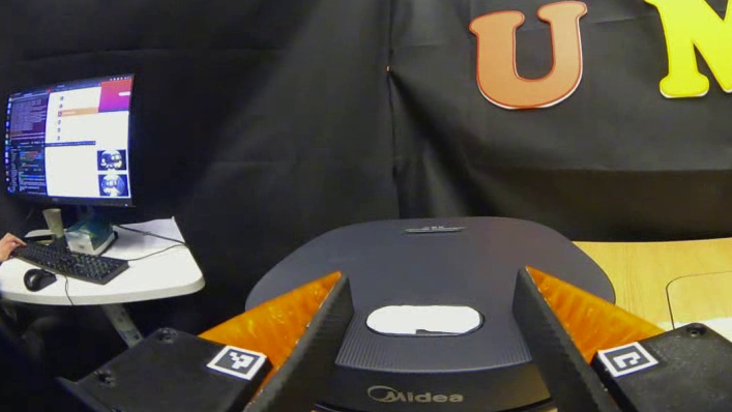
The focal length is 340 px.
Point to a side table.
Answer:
(142,280)

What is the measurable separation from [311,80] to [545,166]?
2.118 feet

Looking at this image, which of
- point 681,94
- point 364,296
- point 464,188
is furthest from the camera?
point 464,188

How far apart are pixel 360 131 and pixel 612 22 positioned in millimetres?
706

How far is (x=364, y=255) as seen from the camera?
0.224 meters

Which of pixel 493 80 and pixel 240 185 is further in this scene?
pixel 240 185

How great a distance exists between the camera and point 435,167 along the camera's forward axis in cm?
84.1

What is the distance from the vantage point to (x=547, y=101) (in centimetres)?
57.6

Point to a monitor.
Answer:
(69, 138)

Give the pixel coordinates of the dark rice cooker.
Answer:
(427, 264)

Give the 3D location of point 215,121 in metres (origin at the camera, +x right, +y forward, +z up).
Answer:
(-0.413, 0.793, 0.228)

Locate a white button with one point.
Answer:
(423, 320)

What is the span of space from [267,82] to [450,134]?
512 millimetres

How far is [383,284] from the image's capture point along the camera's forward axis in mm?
184

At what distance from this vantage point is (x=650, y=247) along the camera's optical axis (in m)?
0.464

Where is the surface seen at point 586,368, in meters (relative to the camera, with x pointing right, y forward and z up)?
(0.055, 0.066, -0.056)

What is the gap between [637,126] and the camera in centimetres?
44.9

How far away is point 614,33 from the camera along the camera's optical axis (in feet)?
1.388

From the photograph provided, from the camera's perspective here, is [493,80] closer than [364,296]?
No

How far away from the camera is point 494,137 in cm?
67.7

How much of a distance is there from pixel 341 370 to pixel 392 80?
2.893 feet
